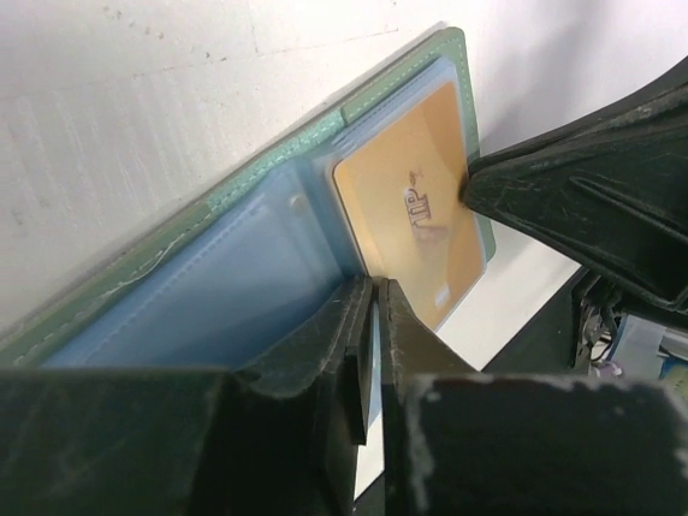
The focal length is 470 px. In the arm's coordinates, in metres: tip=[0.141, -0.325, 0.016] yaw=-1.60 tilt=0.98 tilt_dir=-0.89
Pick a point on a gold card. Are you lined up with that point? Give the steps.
Gold card: at (417, 238)
Going straight down, the gripper lands at: (356, 275)
Error right in the image: about 0.020 m
Error up in the image: about 0.011 m
Image right, in the arm's axes = (cos(yaw), sin(yaw)) = (cos(-1.60), sin(-1.60)) = (-0.029, -1.000)
Image up, in the arm's axes = (-sin(yaw), cos(yaw)) = (1.000, -0.029)
Move = error right * image right + error up * image up = 0.020 * (-0.029, -1.000) + 0.011 * (1.000, -0.029) = (0.010, -0.020) m
Goal = tip + move = (0.141, -0.325) + (0.010, -0.020) = (0.151, -0.345) m
Length of the move = sqrt(0.010^2 + (-0.020)^2) = 0.022 m
Lined up (within 0.02 m)? 0.022 >= 0.02, so no
